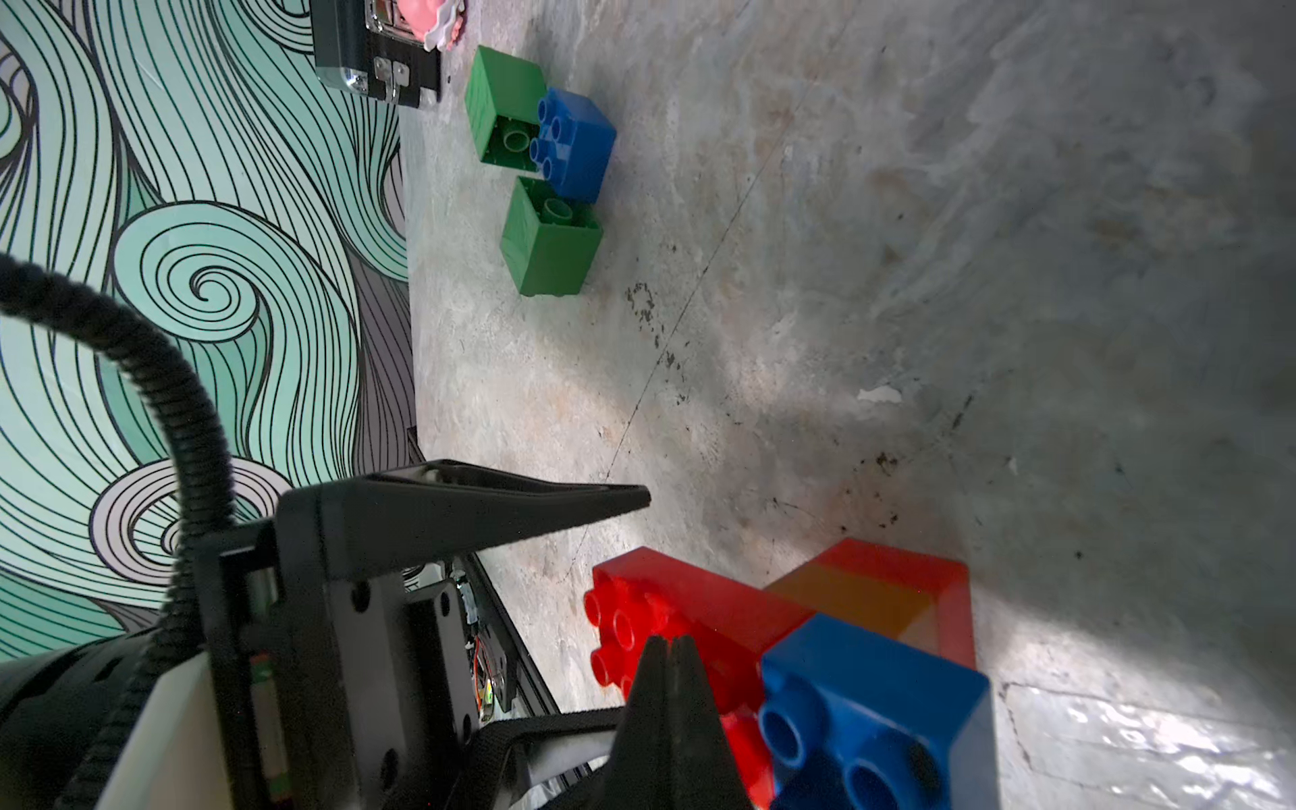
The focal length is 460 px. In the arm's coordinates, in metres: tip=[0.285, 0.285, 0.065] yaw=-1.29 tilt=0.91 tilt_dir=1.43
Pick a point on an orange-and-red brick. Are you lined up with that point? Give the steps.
Orange-and-red brick: at (876, 596)
Going straight down, the gripper lands at: (830, 561)
Offset right in the picture ≈ 0.025 m
Offset up in the picture ≈ 0.010 m, after correcting for the viewing angle (in raw pixels, the point is below the landing spot)
Picture right, in the arm's axes = (cos(yaw), sin(yaw)) = (cos(-1.29), sin(-1.29)) = (0.277, -0.961)
Picture up, in the arm's axes = (-sin(yaw), cos(yaw)) = (0.961, 0.277)
Move = offset right · picture right + offset up · picture up = 0.025 · (0.277, -0.961) + 0.010 · (0.961, 0.277) = (0.017, -0.021) m
Goal = tip + move = (0.285, 0.285) + (0.017, -0.021) = (0.302, 0.264) m
Distance to move = √(0.017² + (-0.021)²) = 0.027 m
Lined up (within 0.02 m)? 0.027 ≥ 0.02, so no
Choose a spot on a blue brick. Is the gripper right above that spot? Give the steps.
Blue brick: at (876, 700)
Going straight down, the gripper lands at: (830, 561)
Offset right in the picture ≈ 0.040 m
Offset up in the picture ≈ 0.012 m, after correcting for the viewing angle (in raw pixels, the point is below the landing spot)
Picture right, in the arm's axes = (cos(yaw), sin(yaw)) = (cos(-1.29), sin(-1.29)) = (0.277, -0.961)
Picture up, in the arm's axes = (-sin(yaw), cos(yaw)) = (0.961, 0.277)
Move = offset right · picture right + offset up · picture up = 0.040 · (0.277, -0.961) + 0.012 · (0.961, 0.277) = (0.023, -0.035) m
Goal = tip + move = (0.285, 0.285) + (0.023, -0.035) = (0.308, 0.250) m
Distance to move = √(0.023² + (-0.035)²) = 0.042 m
Lined up (within 0.02 m)? 0.042 ≥ 0.02, so no
